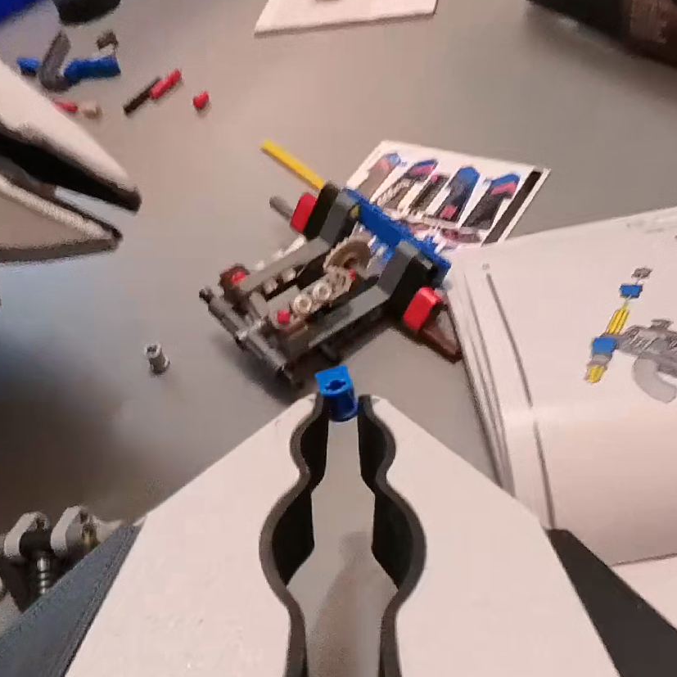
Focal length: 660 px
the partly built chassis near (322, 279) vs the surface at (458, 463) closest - the surface at (458, 463)
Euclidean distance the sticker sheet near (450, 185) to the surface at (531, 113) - 5.8 cm
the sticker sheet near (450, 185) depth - 29.2 cm
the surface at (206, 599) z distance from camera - 7.7 cm
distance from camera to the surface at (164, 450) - 21.8 cm
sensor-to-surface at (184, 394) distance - 23.5 cm
